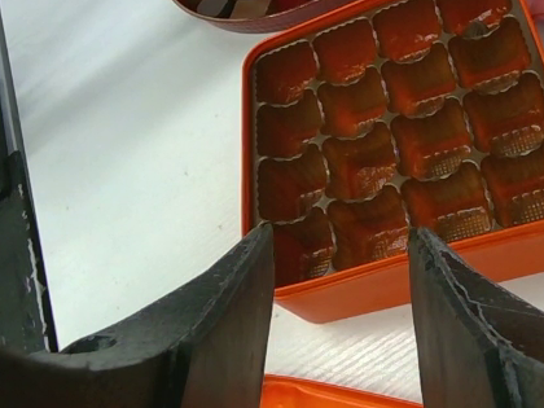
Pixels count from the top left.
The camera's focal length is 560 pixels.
### how far behind the point at [512, 236], depth-wise, is the point at [437, 73]?
(A) 0.045 metres
(B) 0.084 metres
(B) 0.084 metres

### How much distance lies between the point at [434, 227] and the point at [267, 45], point to point?
(A) 0.576 metres
(B) 0.167 metres
(C) 1.071 metres
(D) 0.310 metres
(B) 0.167 metres

### Camera-to-point at [267, 45] range?
(A) 0.376 metres
(B) 0.774 metres
(C) 0.540 metres
(D) 0.263 metres
(A) 0.376 metres

### I'm checking: the point at [149, 275] further than 0.7 metres from the camera?
(A) Yes
(B) No
(B) No

### When you look at this picture and think about how far things are from the camera, which would you say is nearer, the point at [275, 359] or the point at [534, 158]?
(A) the point at [534, 158]
(B) the point at [275, 359]
(A) the point at [534, 158]

### Find the distance between the point at [434, 227] and the camera.
(A) 2.549 metres
(B) 1.262 metres
(C) 0.625 metres
(D) 0.310 metres
(D) 0.310 metres

### Please give distance of the point at [437, 73] from the point at [275, 359].
(A) 0.199 metres
(B) 0.141 metres
(A) 0.199 metres

